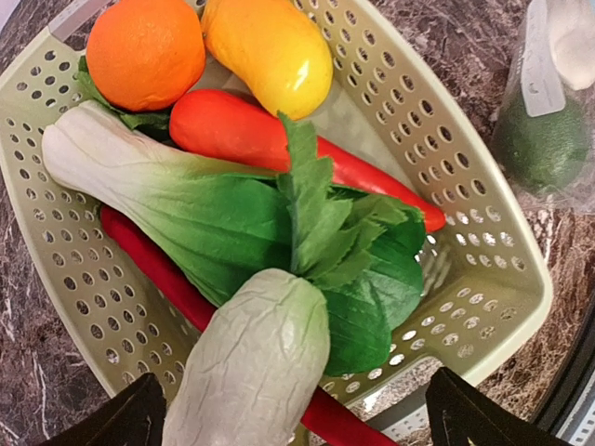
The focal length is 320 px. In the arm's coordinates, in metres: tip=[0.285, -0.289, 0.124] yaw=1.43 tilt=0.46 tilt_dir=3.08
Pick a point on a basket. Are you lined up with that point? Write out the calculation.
Basket: pixel (389, 111)
Where the gripper would land: (297, 385)
Gap right in the picture ≈ 0.053 m
Gap up in the picture ≈ 0.120 m
Picture right, in the arm's axes = (cos(yaw), sin(yaw)) = (cos(1.43), sin(1.43)) = (0.140, 0.990)
Picture up, in the arm's axes = (-sin(yaw), cos(yaw)) = (-0.990, 0.140)
Move = gap right · picture right + gap up · picture up = 0.053 · (0.140, 0.990) + 0.120 · (-0.990, 0.140) = (-0.111, 0.069) m
Target = tip + move = (0.285, -0.289) + (-0.111, 0.069) = (0.174, -0.220) m
Distance to move = √((-0.111)² + 0.069²) = 0.131 m
Lined up (within 0.02 m)? 0.131 ≥ 0.02, so no
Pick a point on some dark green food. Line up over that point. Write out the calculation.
Dark green food: pixel (542, 150)
Where the gripper would land: (297, 385)
Gap right in the picture ≈ 0.138 m
Gap up in the picture ≈ 0.093 m
Picture right, in the arm's axes = (cos(yaw), sin(yaw)) = (cos(1.43), sin(1.43)) = (0.140, 0.990)
Picture up, in the arm's axes = (-sin(yaw), cos(yaw)) = (-0.990, 0.140)
Move = gap right · picture right + gap up · picture up = 0.138 · (0.140, 0.990) + 0.093 · (-0.990, 0.140) = (-0.073, 0.150) m
Target = tip + move = (0.285, -0.289) + (-0.073, 0.150) = (0.212, -0.139) m
Distance to move = √((-0.073)² + 0.150²) = 0.167 m
Lined up before moving (within 0.02 m)? 0.167 ≥ 0.02, so no
